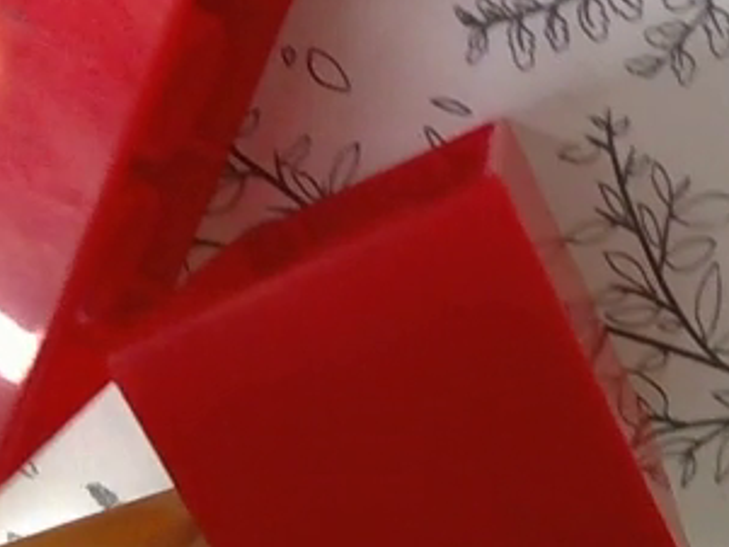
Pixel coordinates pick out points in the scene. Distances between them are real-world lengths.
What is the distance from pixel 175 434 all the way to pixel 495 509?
0.95 inches

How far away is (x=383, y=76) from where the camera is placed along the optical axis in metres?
0.093

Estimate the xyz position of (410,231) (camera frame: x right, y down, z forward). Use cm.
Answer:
(0.3, -0.3, 6.5)

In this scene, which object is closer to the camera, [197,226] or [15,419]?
[15,419]

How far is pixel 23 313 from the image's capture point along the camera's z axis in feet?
0.245

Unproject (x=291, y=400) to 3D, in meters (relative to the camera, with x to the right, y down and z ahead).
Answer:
(-0.005, 0.009, 0.071)

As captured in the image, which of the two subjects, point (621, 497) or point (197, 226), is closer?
point (621, 497)

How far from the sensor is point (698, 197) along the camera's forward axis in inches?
3.61

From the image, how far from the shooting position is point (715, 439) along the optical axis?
0.324ft

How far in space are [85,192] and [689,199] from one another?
5.6cm

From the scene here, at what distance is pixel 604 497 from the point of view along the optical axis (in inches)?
2.78

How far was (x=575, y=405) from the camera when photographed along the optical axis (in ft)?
0.225

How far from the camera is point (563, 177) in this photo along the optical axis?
0.307 ft

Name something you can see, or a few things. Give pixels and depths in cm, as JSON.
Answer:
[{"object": "red block", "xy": [405, 432], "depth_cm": 7.1}]

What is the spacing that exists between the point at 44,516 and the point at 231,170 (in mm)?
45

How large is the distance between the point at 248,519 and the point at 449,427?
0.017 metres

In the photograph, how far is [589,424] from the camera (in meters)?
0.069
